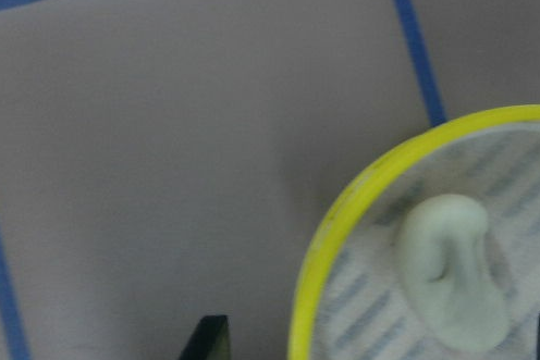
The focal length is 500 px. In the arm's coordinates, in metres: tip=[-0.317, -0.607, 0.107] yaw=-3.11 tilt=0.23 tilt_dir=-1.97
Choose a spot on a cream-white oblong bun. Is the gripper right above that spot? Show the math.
Cream-white oblong bun: pixel (450, 289)
Going straight down, the gripper lands at: (348, 278)
Error right in the picture ≈ 0.049 m
Error up in the picture ≈ -0.006 m
Picture right, in the arm's axes = (cos(yaw), sin(yaw)) = (cos(-3.11), sin(-3.11)) = (-1.000, -0.032)
Picture up, in the arm's axes = (-sin(yaw), cos(yaw)) = (0.032, -1.000)
Move = error right × picture right + error up × picture up = 0.049 × (-1.000, -0.032) + (-0.006) × (0.032, -1.000) = (-0.049, 0.004) m
Target = tip + move = (-0.317, -0.607) + (-0.049, 0.004) = (-0.366, -0.603) m
Distance to move = √((-0.049)² + 0.004²) = 0.049 m
Lined up (within 0.02 m)? 0.049 ≥ 0.02, so no
